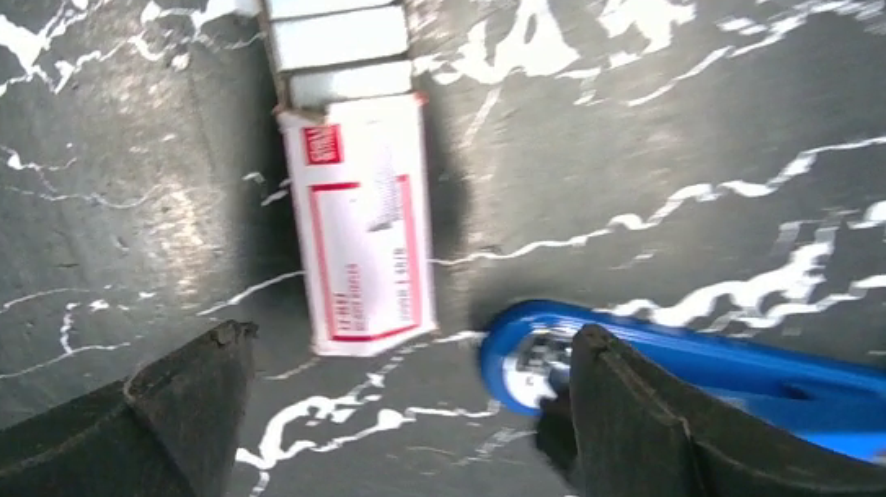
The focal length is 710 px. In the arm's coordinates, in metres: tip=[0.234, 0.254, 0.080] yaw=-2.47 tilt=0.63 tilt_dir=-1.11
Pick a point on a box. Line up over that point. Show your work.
Box: at (358, 180)
Spot straight below the gripper: (388, 280)
Offset right in the image ≈ -0.007 m
Offset up in the image ≈ 0.028 m
Image right, in the arm's axes = (cos(yaw), sin(yaw)) = (cos(-2.47), sin(-2.47)) = (-0.783, -0.622)
Image up, in the arm's axes = (-sin(yaw), cos(yaw)) = (0.622, -0.783)
Move = offset right × image right + offset up × image up = -0.007 × (-0.783, -0.622) + 0.028 × (0.622, -0.783) = (0.023, -0.018) m
Target = tip + move = (0.234, 0.254) + (0.023, -0.018) = (0.257, 0.236) m
Length of the move = √(0.023² + (-0.018)²) = 0.029 m
Lined up to begin with (within 0.02 m)? 0.029 ≥ 0.02, so no
